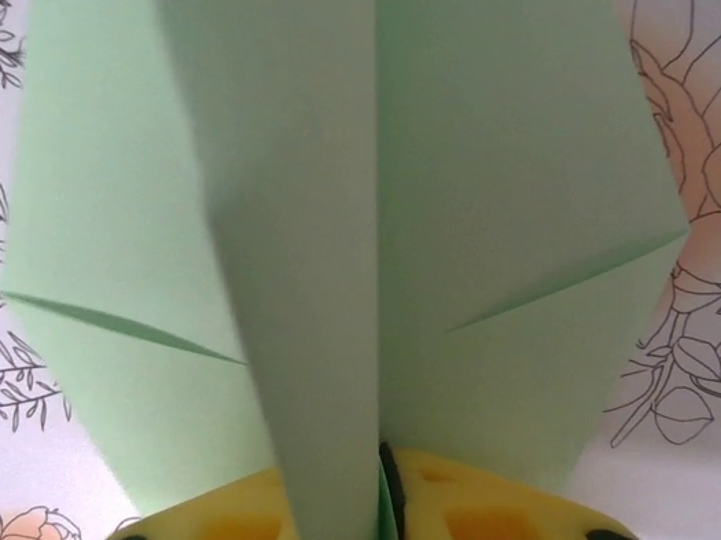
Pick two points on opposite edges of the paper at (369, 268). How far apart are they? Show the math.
Actual size ≈ 10.8 cm
Edges: (6, 268), (666, 268)
Apparent size = 666 − 6 = 660 px
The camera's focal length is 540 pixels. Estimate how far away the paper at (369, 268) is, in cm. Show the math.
Distance from the camera = focal length × actual size / apparent size = 540 × 10.8 / 660 = 8.8 cm
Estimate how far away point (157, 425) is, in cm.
9.4
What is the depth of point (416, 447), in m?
0.090
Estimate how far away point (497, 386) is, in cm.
8.9
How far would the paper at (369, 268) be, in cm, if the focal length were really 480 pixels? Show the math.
Distance from the camera = focal length × actual size / apparent size = 480 × 10.8 / 660 = 7.9 cm
